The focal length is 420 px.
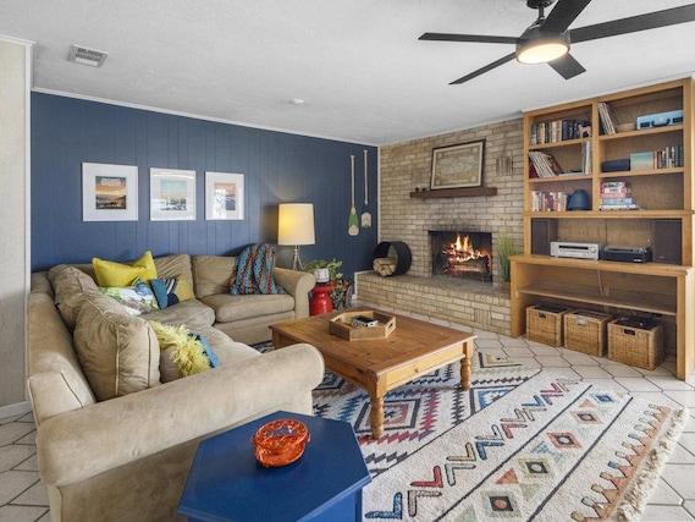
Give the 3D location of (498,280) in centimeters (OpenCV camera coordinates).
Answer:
(177, 23, 481)

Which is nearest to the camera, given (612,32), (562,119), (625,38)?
(612,32)

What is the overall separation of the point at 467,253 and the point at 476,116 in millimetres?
1703

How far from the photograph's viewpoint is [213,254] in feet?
15.4

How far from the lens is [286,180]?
522cm

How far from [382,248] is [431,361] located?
349cm

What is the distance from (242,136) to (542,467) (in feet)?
14.1

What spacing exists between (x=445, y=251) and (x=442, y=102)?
223cm

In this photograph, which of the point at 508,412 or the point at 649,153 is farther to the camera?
the point at 649,153

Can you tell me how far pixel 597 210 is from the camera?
3.61 meters

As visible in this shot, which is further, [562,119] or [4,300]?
[562,119]

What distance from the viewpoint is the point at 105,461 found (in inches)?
48.7

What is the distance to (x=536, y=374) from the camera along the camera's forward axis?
312cm

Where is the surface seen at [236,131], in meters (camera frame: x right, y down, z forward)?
(-1.25, -1.46, 4.77)

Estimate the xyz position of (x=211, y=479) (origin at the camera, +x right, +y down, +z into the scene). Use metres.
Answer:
(-0.38, 0.61, 1.19)

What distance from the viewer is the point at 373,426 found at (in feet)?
7.59

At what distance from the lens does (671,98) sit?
11.1ft

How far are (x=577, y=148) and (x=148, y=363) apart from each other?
163 inches

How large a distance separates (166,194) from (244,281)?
1.21 m

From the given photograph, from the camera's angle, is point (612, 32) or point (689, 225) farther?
point (689, 225)

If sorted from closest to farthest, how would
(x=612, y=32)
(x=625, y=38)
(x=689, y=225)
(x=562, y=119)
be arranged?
(x=612, y=32) < (x=625, y=38) < (x=689, y=225) < (x=562, y=119)

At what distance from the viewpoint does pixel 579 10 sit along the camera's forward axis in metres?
1.65

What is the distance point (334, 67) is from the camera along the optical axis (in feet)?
9.94
